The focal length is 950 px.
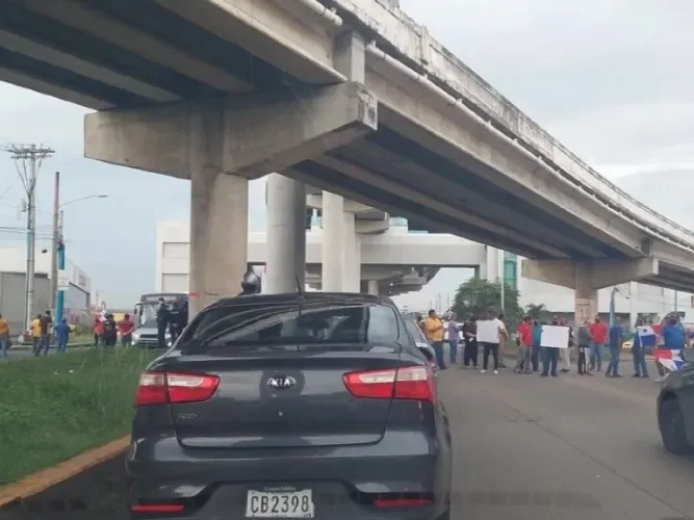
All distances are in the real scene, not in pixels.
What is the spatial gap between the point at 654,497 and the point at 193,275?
46.9 feet

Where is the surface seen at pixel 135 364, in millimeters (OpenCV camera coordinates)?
(-3552, 1758, 16022)

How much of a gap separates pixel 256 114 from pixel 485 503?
1357 centimetres

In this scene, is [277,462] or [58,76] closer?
[277,462]

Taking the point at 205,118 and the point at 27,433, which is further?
the point at 205,118

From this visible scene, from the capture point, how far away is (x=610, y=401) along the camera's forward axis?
16276 millimetres

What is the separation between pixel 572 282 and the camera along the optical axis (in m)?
52.2

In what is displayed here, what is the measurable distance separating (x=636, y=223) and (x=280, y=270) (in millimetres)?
16456

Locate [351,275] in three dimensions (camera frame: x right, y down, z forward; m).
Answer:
(0.23, 0.82, 51.97)

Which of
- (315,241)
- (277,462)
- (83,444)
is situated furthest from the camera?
(315,241)

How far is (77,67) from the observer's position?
58.3 feet

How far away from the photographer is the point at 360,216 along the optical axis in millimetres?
57526

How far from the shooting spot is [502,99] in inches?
1062

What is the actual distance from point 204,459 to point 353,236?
47.4 m

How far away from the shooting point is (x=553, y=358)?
23.5 metres

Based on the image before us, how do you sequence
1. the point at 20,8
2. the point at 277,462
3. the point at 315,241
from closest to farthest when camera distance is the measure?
the point at 277,462
the point at 20,8
the point at 315,241

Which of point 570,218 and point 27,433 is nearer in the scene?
point 27,433

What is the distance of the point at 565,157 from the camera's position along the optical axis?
32315 mm

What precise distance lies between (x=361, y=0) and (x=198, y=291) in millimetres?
7045

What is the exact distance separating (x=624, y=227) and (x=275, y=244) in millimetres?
16401

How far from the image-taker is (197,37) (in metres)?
16.8

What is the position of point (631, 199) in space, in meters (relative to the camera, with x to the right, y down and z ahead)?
(11.87, -2.54, 39.65)

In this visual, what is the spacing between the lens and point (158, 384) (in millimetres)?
5462
